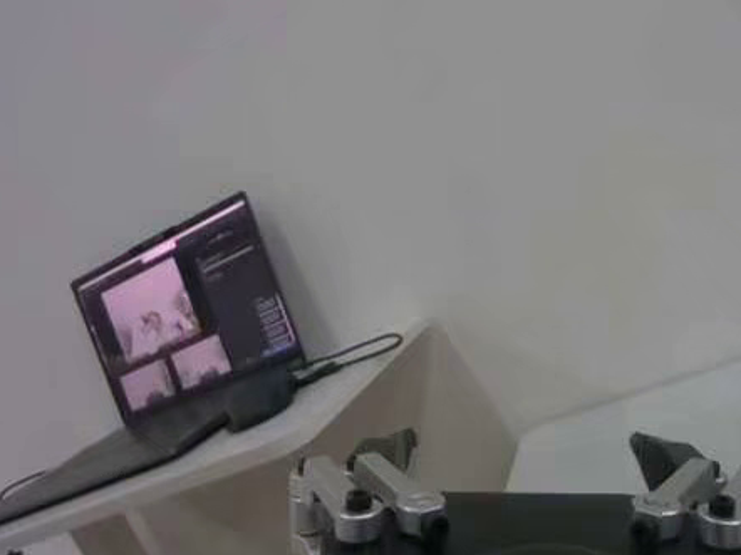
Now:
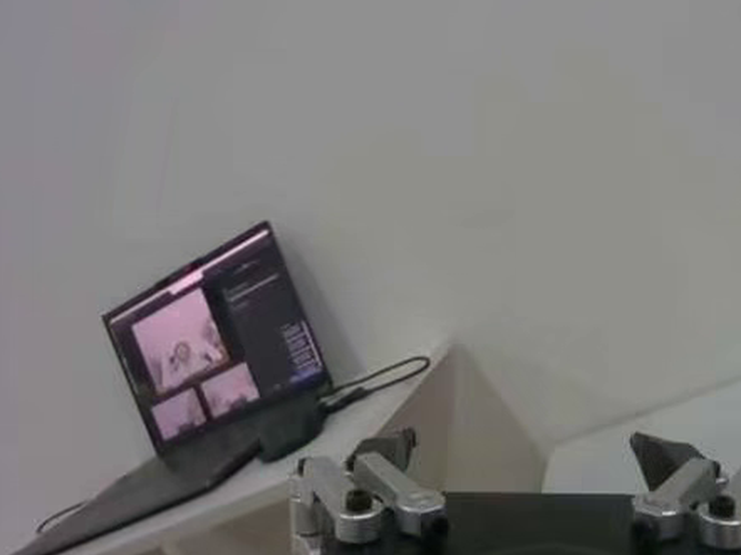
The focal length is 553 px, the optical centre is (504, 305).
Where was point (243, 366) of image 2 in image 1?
[215, 338]
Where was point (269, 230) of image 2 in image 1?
[244, 201]
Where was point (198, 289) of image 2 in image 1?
[171, 258]
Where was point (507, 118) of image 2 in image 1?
[490, 97]
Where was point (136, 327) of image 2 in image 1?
[106, 295]
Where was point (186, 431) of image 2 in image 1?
[155, 402]
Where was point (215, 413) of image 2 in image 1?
[185, 385]
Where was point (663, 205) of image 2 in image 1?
[641, 192]
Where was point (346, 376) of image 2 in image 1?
[318, 351]
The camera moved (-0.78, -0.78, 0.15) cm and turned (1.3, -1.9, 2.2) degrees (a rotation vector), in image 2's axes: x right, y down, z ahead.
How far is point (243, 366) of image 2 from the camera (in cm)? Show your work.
In image 1: (215, 338)
Lens distortion: small
Without the rotation = (215, 338) rotated by (-1.3, 1.9, -2.2) degrees = (239, 361)
Shift in y = 361 - 366 = -5 px, too small to triangulate
Estimated depth ≈ 84.3 cm
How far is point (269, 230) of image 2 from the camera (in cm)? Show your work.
In image 1: (244, 201)
Lens distortion: small
Without the rotation = (244, 201) rotated by (-1.3, 1.9, -2.2) degrees = (264, 225)
Shift in x = 264 - 269 = -5 px, too small to triangulate
Estimated depth ≈ 80.4 cm
